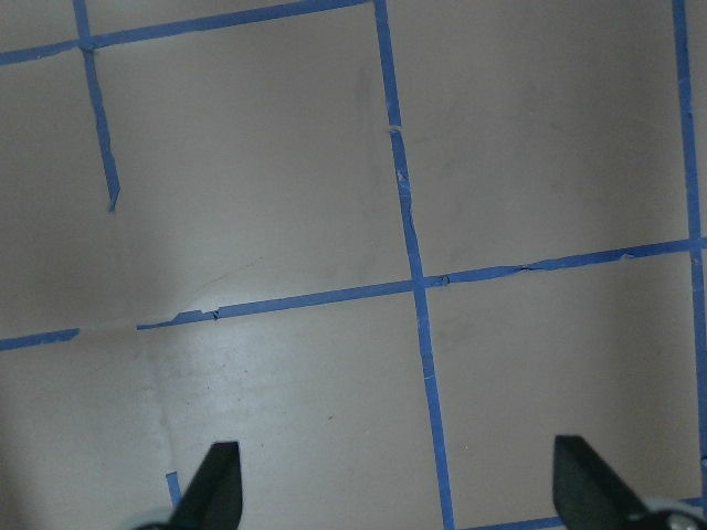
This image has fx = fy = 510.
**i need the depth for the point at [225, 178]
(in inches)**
17.1 inches

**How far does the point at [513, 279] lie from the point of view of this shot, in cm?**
44.2 centimetres

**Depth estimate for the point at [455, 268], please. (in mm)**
441 millimetres

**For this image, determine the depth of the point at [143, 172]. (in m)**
0.435 metres

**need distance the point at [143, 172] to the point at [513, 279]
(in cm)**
32.8 centimetres

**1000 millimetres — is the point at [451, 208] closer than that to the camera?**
Yes

